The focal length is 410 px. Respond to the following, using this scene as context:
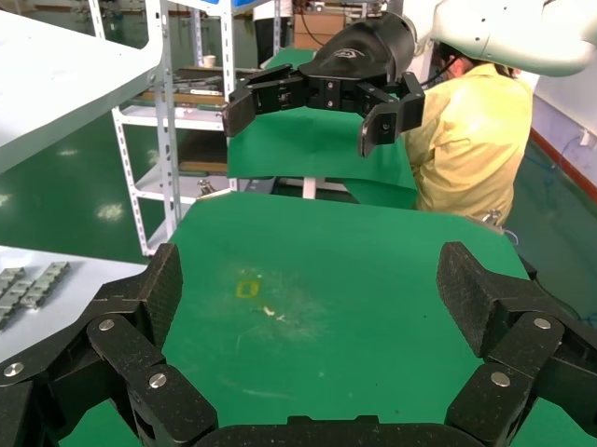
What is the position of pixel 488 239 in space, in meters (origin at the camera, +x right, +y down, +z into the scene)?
(0.352, 0.031, 0.768)

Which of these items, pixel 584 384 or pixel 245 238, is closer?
pixel 584 384

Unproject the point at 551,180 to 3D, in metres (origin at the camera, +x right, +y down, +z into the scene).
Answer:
(2.076, -0.355, 3.415)

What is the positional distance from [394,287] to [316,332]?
16.1cm

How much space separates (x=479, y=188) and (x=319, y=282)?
1024 millimetres

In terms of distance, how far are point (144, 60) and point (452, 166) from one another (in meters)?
1.136

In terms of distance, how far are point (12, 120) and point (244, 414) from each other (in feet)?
1.249

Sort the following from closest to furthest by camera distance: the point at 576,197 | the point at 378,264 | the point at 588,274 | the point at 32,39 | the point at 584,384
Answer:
1. the point at 584,384
2. the point at 32,39
3. the point at 378,264
4. the point at 588,274
5. the point at 576,197

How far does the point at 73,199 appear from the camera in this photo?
2426 mm

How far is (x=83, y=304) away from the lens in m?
0.676

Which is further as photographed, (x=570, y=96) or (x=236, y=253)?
(x=570, y=96)

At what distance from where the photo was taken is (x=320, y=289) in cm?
61.4

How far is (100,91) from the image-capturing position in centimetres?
45.6

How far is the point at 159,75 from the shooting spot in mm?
577

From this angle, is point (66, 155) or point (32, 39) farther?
point (66, 155)

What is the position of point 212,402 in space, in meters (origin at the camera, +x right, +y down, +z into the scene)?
(-0.096, 0.199, 0.440)

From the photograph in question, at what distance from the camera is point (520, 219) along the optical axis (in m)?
2.829

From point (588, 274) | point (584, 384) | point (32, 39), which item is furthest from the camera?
point (588, 274)

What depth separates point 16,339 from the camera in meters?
0.598

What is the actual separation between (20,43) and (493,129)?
1.299 metres

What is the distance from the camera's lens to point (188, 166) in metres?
1.931

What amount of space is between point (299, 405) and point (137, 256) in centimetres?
179.8

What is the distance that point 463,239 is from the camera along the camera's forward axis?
2.500ft
